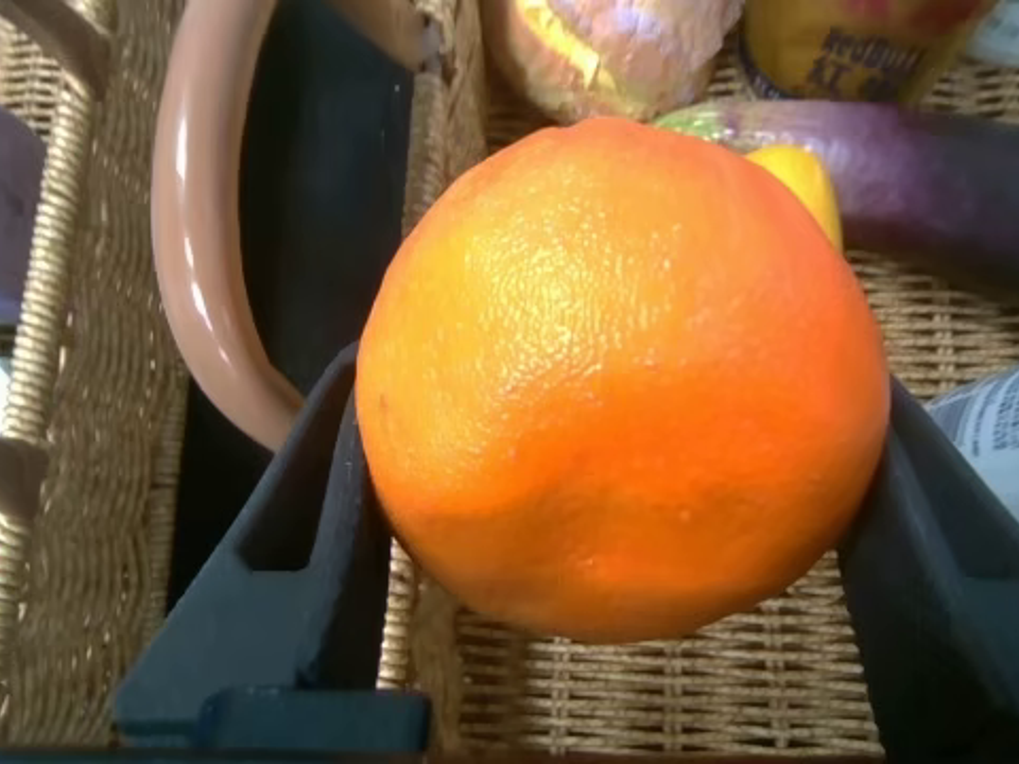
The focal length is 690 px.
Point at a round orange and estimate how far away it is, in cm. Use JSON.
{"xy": [620, 383], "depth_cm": 7.5}
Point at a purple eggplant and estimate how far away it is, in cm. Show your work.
Position in the image: (1003, 192)
Endpoints: (938, 272), (984, 119)
Size in the image = √((984 - 938)² + (272 - 119)²) = 160 px
True size ≈ 4.4 cm
Depth = focal length × true size / size in the image = 690 × 4.4 / 160 = 19.0 cm
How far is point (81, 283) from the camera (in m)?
0.171
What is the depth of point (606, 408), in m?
0.076
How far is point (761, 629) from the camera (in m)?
0.202
